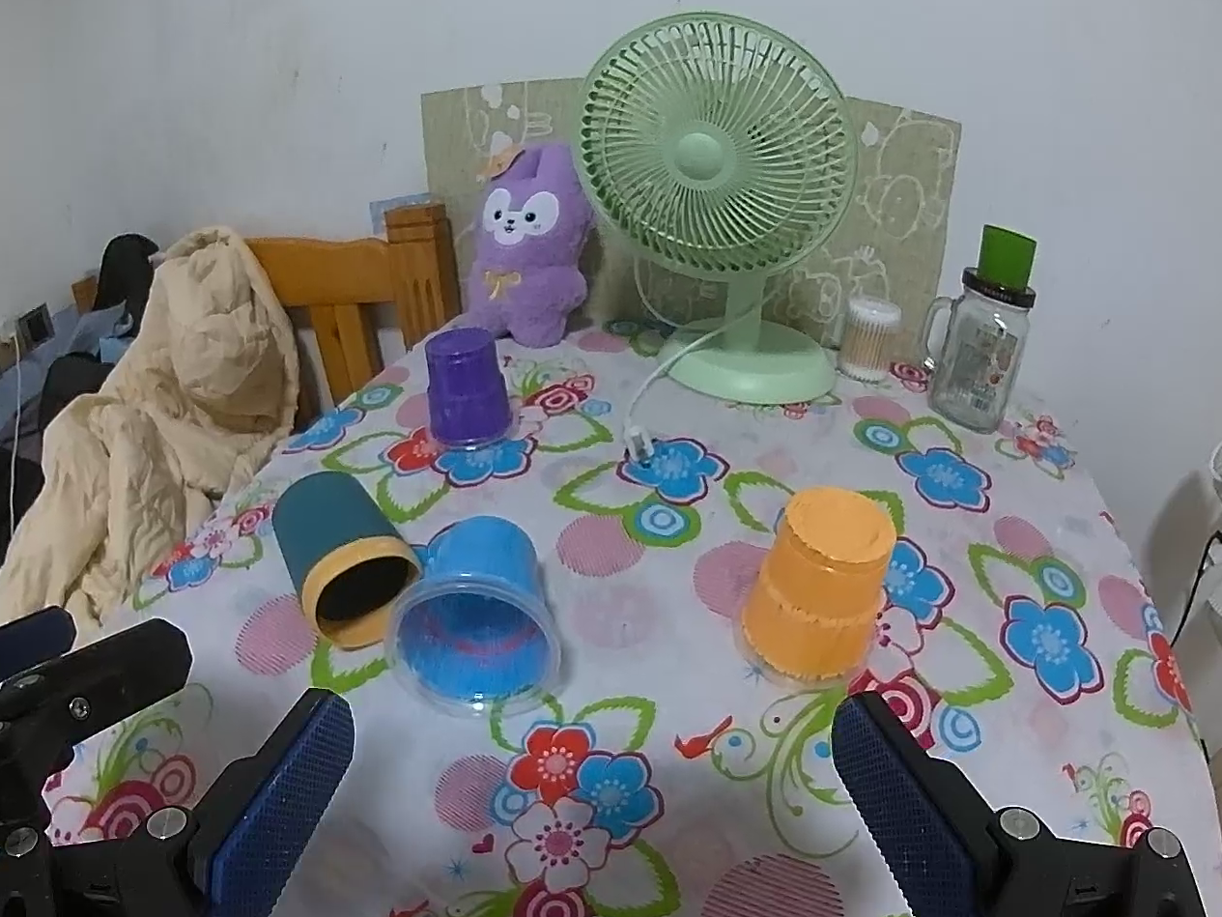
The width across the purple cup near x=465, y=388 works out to 61 mm.
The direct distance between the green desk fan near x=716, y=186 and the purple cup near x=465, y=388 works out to 232 mm.
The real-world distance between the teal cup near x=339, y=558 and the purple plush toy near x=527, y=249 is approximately 407 mm.
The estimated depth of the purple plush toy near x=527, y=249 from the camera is 546 mm.
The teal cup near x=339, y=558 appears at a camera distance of 269 mm.
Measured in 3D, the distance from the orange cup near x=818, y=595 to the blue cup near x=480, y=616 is 162 mm.
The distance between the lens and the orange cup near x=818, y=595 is 241 mm.
